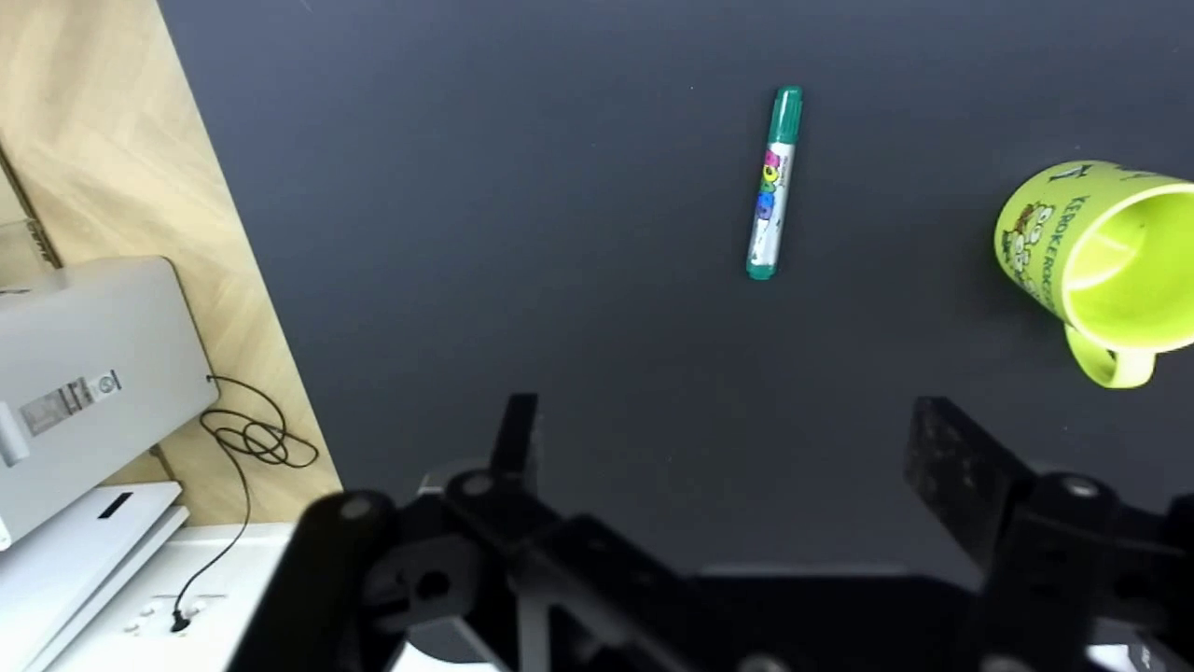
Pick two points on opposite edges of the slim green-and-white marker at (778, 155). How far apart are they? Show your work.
Physical span ~ 11.9 cm
Opposite edges: (759, 280), (789, 86)
Span in pixels = sqrt((789 - 759)**2 + (280 - 86)**2) = 196 px
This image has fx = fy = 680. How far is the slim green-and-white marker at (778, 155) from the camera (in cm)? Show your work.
Distance = focal length * physical span / span in pixels = 680 * 11.9 / 196 = 41.3 cm
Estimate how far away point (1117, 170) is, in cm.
36.3
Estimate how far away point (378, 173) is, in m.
0.476
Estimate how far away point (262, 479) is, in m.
1.605
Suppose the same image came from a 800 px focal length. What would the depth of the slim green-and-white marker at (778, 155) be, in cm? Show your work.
Distance = focal length * physical span / span in pixels = 800 * 11.9 / 196 = 48.6 cm
